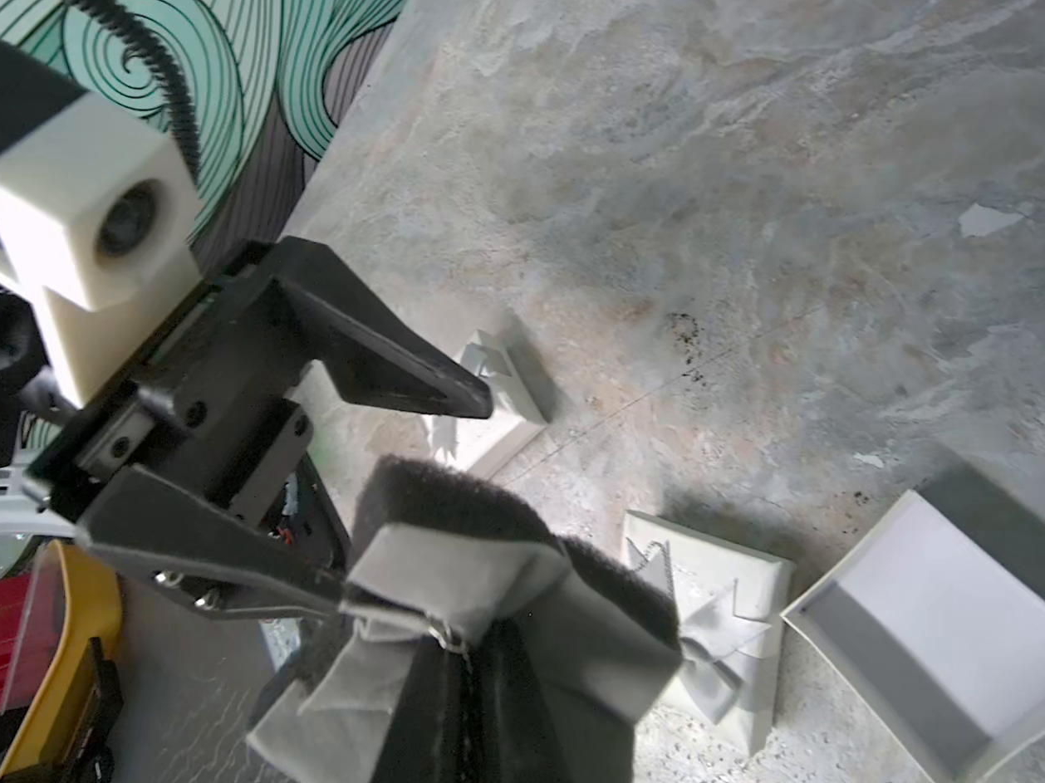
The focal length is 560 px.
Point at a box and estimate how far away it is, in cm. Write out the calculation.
Location: (964, 661)
Endpoints: (875, 713), (1021, 582)
Apparent size = sqrt((1021 - 875)^2 + (713 - 582)^2) = 196 px
Actual size: about 7.5 cm
Distance from the camera = focal length * actual size / apparent size = 560 * 7.5 / 196 = 21.4 cm
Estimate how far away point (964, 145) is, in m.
0.267
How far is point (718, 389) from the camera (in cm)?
30.8
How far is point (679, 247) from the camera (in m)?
0.344
